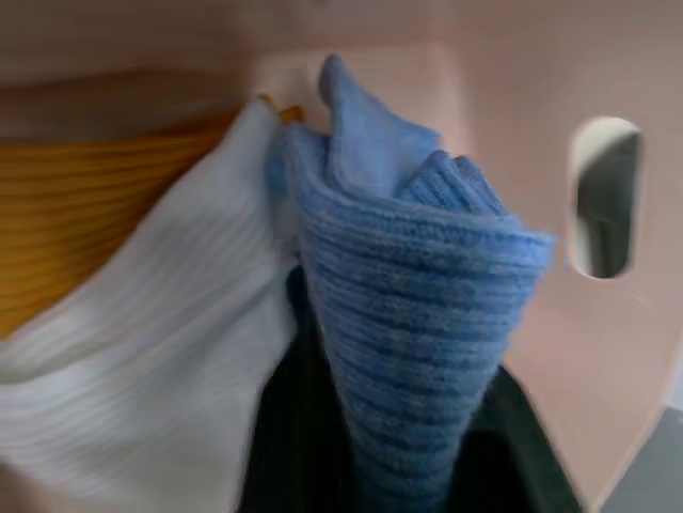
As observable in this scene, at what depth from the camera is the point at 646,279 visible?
18.9 cm

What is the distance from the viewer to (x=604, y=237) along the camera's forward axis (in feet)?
0.647

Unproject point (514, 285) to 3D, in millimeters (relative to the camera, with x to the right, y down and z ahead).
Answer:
(22, 4, 53)

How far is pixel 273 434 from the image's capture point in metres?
0.055

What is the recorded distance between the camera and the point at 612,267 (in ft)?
0.650

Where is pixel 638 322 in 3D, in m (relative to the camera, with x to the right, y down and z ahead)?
(0.139, 0.031, 0.192)

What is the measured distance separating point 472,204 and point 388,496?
4.5 centimetres

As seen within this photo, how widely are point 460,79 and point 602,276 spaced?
117 millimetres

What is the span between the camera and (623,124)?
0.171m

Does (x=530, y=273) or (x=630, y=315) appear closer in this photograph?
(x=530, y=273)

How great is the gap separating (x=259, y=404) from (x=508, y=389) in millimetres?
36

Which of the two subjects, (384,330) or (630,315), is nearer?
(384,330)

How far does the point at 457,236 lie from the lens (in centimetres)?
5.1

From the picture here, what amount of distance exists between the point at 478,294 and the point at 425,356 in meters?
0.010

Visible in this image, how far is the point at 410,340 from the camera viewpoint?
5.2cm

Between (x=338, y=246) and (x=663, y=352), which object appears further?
(x=663, y=352)

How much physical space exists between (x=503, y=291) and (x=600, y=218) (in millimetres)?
178

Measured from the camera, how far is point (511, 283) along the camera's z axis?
0.053 m

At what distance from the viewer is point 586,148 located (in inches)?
7.36

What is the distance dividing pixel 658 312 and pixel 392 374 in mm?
193

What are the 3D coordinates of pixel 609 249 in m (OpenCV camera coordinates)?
(0.129, -0.003, 0.197)
